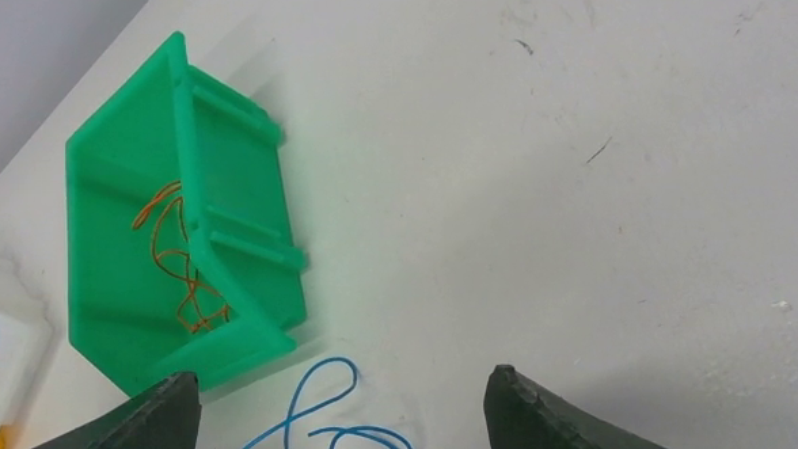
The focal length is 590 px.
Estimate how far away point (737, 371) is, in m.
0.203
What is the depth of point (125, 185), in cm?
39.4
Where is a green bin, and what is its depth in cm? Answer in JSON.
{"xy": [196, 118], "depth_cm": 30.4}
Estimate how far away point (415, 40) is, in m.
0.319
